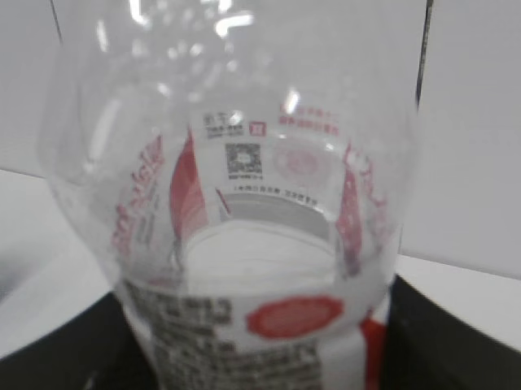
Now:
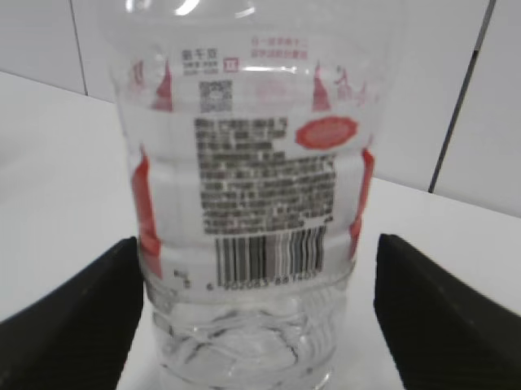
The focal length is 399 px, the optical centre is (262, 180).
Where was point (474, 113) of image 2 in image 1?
[422, 191]
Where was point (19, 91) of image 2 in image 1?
[43, 191]
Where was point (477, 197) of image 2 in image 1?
[437, 255]
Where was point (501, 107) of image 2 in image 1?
[442, 187]
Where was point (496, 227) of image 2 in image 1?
[455, 280]
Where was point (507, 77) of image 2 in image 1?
[442, 165]
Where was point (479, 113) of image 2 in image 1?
[426, 191]
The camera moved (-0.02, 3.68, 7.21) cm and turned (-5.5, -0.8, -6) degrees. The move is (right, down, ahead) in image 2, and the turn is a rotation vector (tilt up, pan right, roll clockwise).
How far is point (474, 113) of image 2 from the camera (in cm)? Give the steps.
In image 1: (422, 191)
Lens distortion: small
Without the rotation = (422, 191) rotated by (5.5, 0.8, 6) degrees = (428, 170)
Shift in y = 170 − 113 = 57 px
Pixels from centre = 170 − 180 = -10 px
Depth = (focal length × move down − pixels from centre × move ahead) / shift = (399 × 3.68 − (-10) × 7.21) / 57 = (1468.32 − (-72.1)) / 57 = 1540.42 / 57 = 27.0 cm
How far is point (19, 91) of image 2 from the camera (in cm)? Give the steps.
In image 1: (43, 191)
Lens distortion: small
Without the rotation = (43, 191) rotated by (5.5, 0.8, 6) degrees = (51, 130)
Shift in y = 130 − 91 = 39 px
Pixels from centre = 130 − 180 = -50 px
Depth = (focal length × move down − pixels from centre × move ahead) / shift = (399 × 3.68 − (-50) × 7.21) / 39 = (1468.32 − (-360.5)) / 39 = 1828.82 / 39 = 46.9 cm
